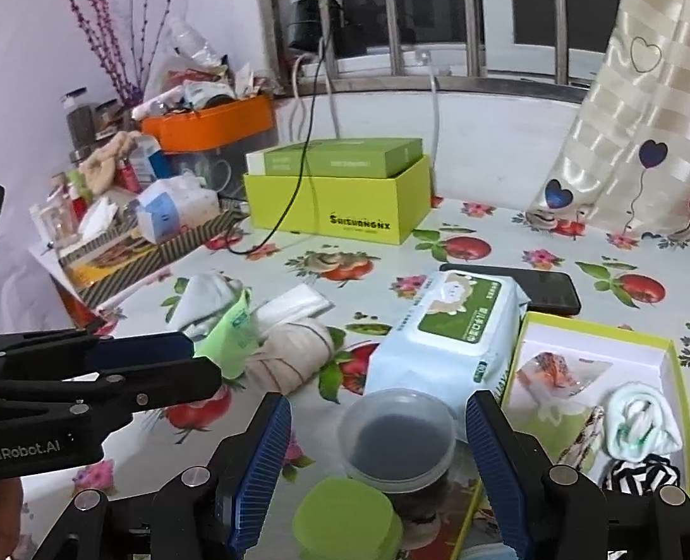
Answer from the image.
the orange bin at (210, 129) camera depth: 617 mm
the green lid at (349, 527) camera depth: 153 mm
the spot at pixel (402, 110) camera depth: 588 mm
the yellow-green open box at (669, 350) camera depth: 241 mm
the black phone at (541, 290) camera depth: 370 mm
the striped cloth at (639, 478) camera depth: 162 mm
